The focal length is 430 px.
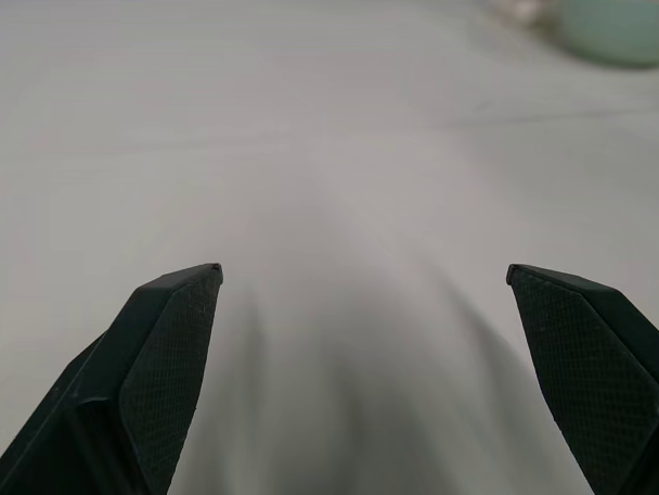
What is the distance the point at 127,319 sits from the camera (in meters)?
0.069

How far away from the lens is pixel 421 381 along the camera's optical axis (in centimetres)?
14.2

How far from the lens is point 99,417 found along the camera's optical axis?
0.187 feet

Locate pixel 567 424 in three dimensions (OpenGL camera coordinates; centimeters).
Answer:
(4.3, -3.2, -7.6)

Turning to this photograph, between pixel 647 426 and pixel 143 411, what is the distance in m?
0.072

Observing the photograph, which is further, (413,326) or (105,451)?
(413,326)

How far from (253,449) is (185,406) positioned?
5.9 centimetres

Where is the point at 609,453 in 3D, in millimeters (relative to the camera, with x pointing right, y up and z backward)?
(43, -31, -65)

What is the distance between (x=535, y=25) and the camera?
41.0 cm

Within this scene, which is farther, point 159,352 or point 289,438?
point 289,438

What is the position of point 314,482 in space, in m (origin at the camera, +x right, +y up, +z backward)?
(-0.004, -0.066, -0.120)

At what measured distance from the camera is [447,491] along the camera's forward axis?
11.8cm

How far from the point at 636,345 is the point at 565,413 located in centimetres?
2.1

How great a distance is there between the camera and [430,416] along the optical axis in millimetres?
134

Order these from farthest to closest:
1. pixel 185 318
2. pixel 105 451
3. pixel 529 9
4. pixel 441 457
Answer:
pixel 529 9
pixel 441 457
pixel 185 318
pixel 105 451

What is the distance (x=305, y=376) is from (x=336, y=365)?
1.1 cm

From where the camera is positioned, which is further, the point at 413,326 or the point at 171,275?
the point at 413,326

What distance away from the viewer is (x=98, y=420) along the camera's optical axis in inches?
2.25

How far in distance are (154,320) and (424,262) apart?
0.429ft

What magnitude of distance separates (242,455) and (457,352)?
0.079m

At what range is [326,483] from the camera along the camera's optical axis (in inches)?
4.70

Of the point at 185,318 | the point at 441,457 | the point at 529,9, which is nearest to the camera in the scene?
the point at 185,318

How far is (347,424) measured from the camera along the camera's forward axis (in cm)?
13.2
